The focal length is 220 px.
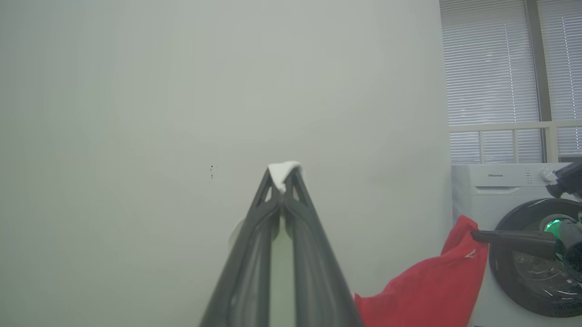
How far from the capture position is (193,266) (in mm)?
561

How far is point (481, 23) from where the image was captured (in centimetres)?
123.1

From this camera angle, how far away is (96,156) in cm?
49.9

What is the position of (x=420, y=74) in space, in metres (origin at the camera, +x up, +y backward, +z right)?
(0.308, -0.838, 0.496)

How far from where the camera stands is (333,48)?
769 millimetres

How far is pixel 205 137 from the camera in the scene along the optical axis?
60.3 centimetres

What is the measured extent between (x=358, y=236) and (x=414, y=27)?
818 mm

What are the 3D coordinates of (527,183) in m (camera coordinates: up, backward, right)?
(-0.126, -0.941, 1.052)

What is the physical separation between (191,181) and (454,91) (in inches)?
56.20

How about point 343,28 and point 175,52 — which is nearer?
point 175,52

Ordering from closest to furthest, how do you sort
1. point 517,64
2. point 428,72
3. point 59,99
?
1. point 59,99
2. point 428,72
3. point 517,64

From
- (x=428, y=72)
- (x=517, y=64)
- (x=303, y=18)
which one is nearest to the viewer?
(x=303, y=18)

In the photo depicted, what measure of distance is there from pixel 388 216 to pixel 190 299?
2.267ft

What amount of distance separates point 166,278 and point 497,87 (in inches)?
69.38

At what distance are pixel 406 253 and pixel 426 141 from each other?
43.6cm

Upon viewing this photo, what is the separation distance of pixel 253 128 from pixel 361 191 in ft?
1.45

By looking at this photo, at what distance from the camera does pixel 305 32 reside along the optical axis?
29.54 inches

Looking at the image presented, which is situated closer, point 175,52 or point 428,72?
point 175,52

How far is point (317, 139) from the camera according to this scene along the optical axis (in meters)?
0.74

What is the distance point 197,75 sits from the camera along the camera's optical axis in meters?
0.65

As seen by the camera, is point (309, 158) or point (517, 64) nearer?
point (309, 158)

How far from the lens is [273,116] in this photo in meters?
0.69

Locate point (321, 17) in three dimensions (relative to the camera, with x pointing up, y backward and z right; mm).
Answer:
(477, -766, 107)
